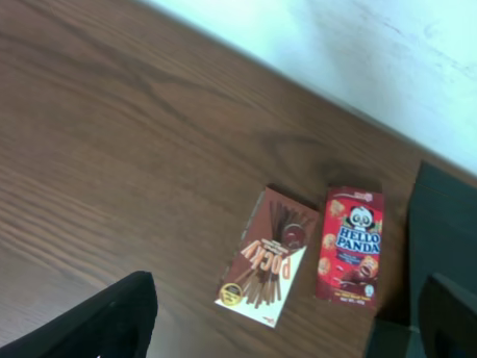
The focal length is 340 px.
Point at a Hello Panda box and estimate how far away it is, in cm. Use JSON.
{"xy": [348, 269], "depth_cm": 40.9}
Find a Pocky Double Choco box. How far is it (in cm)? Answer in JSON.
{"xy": [255, 286], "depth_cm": 39.4}
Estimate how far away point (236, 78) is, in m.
0.485
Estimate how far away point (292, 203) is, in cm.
43.1
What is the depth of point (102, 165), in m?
0.413
